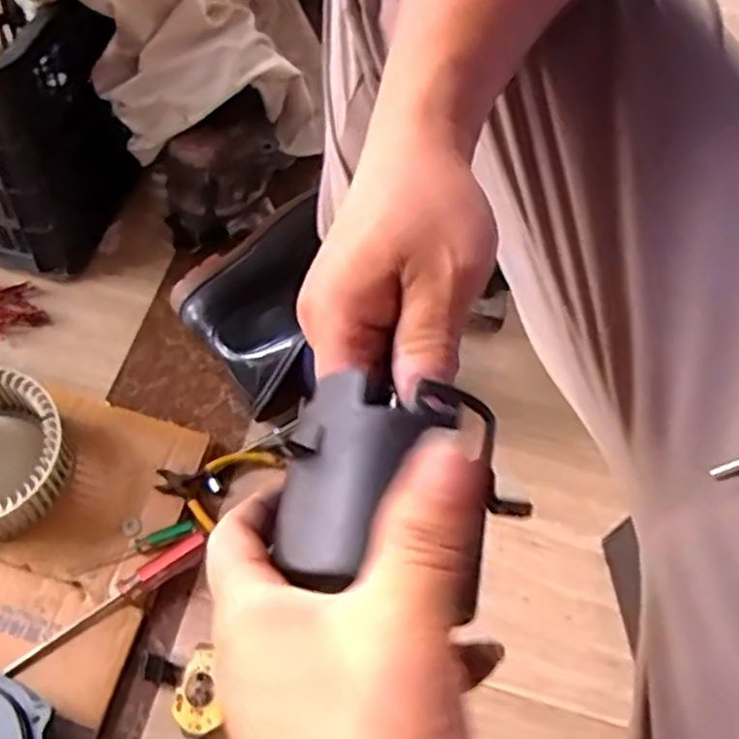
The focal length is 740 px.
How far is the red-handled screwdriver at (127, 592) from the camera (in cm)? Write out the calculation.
Edge pixels: (3, 669), (205, 545)
Real span parallel to the image plane ~ 20.5 cm
Span in pixels = sqrt((205 - 3)**2 + (669 - 545)**2) = 237 px
Depth = focal length * real span / span in pixels = 740 * 20.5 / 237 = 64.0 cm
